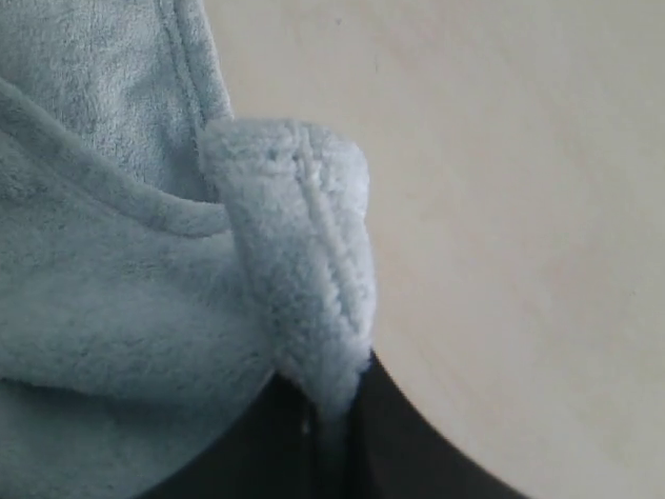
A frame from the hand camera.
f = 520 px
farther target (the spot at (429, 141), the spot at (57, 141)): The spot at (429, 141)
camera-to-spot at (420, 210) distance: 0.343 m
extra camera distance the spot at (636, 425) compared to the spot at (384, 90): 0.064 m
